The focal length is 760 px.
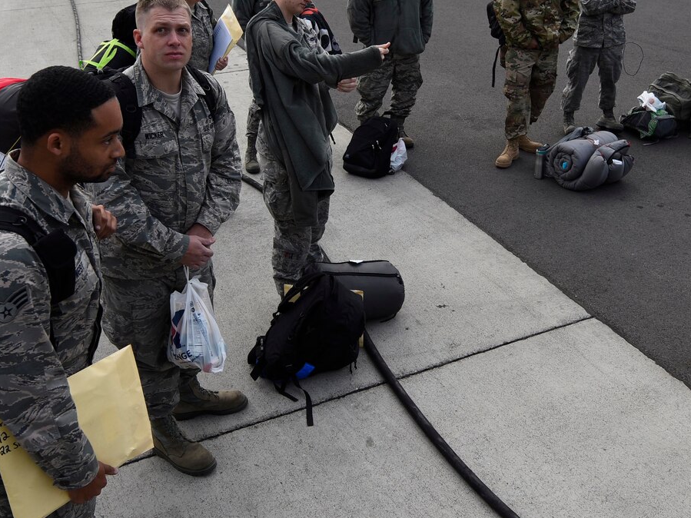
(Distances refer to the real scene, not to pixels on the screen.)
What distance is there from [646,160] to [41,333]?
6034 millimetres

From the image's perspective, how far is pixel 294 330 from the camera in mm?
4046

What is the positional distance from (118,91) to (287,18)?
1.38 meters

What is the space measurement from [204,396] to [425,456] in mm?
1157

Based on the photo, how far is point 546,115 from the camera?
797cm

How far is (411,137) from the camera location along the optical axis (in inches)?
294

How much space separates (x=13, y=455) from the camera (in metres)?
2.24

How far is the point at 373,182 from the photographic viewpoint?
6.53 m

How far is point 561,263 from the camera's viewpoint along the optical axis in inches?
205

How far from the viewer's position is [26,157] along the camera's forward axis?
84.0 inches

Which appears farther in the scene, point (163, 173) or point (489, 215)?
point (489, 215)

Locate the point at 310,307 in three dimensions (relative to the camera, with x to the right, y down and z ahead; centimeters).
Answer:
(-18, 25, 407)

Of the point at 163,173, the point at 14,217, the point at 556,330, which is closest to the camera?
the point at 14,217

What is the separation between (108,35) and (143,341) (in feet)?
30.3

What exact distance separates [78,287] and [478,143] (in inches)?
221

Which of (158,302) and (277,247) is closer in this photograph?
(158,302)

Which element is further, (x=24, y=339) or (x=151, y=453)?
(x=151, y=453)

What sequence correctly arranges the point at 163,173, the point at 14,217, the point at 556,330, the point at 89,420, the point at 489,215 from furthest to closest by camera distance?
the point at 489,215 → the point at 556,330 → the point at 163,173 → the point at 89,420 → the point at 14,217

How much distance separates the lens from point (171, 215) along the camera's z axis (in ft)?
11.0

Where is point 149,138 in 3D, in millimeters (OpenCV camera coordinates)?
(-833, -517, 3177)

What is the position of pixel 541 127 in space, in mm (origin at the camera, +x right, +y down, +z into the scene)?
(2020, -1372, 7687)

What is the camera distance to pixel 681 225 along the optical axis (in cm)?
566

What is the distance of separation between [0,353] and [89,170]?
551 mm
